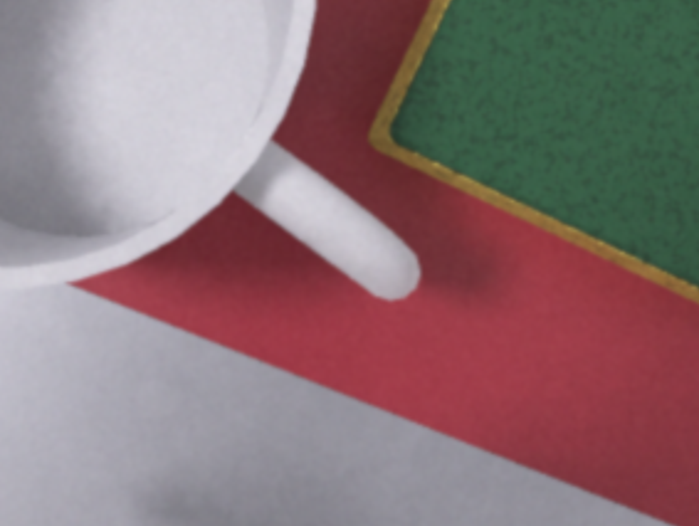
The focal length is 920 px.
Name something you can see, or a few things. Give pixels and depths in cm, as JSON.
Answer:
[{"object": "sponge", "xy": [663, 102], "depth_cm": 18.5}]

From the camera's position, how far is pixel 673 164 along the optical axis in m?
0.19

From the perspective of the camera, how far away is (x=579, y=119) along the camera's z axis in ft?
0.60

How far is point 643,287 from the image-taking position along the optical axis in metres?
0.22

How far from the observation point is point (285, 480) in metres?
0.21

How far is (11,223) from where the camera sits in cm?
19.6

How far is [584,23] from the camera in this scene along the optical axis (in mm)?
181

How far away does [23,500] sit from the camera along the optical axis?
0.20 m

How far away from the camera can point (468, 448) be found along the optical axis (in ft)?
0.71
